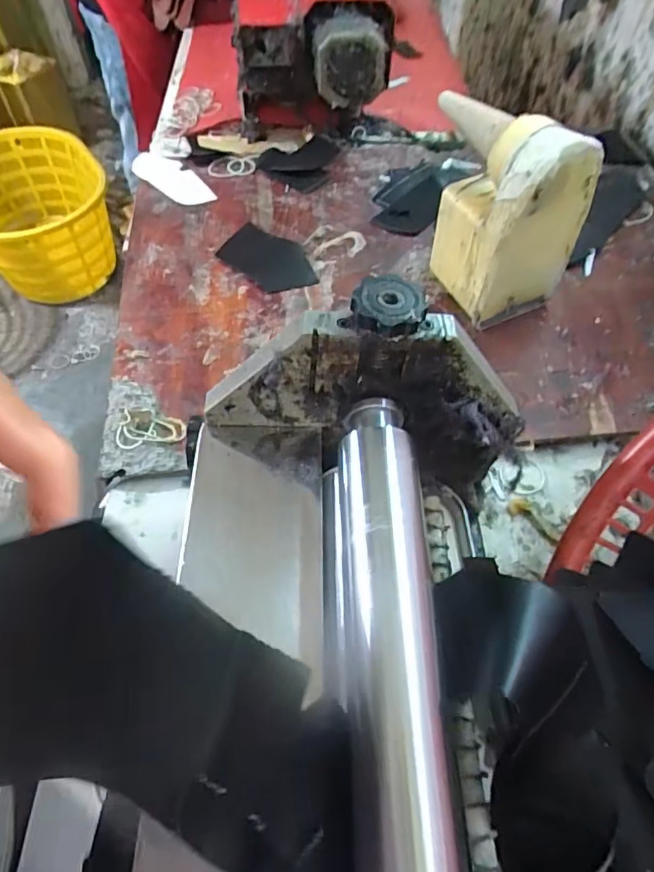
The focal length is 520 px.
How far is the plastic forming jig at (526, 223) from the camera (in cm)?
58.3
